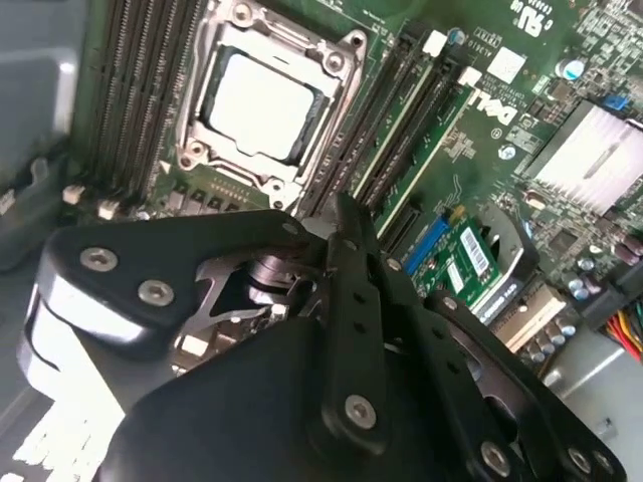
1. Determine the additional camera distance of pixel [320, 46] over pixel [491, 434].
108 millimetres
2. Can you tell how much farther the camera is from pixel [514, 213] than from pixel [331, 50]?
39 millimetres
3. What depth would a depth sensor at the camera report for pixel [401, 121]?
195 millimetres
